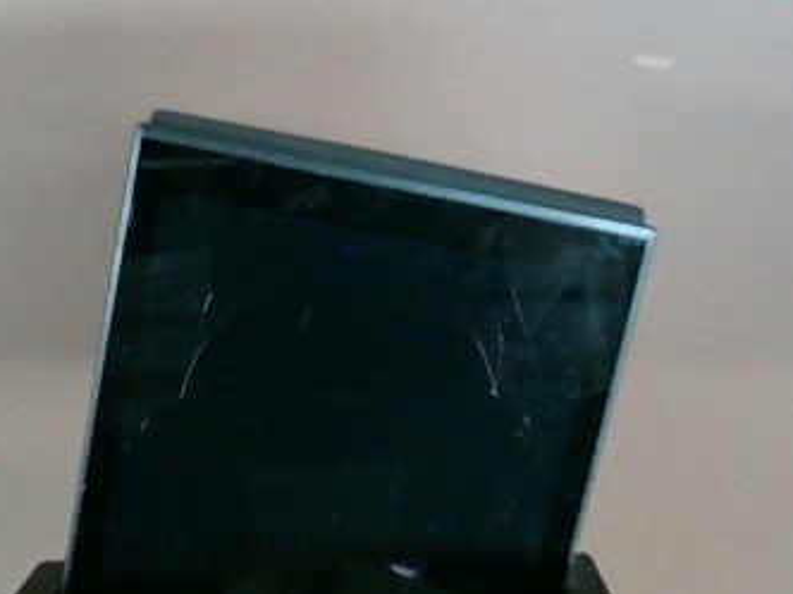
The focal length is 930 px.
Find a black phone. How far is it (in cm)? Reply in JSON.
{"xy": [361, 359], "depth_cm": 12.8}
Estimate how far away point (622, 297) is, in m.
0.127
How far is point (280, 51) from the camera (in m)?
0.315
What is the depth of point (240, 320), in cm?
12.7
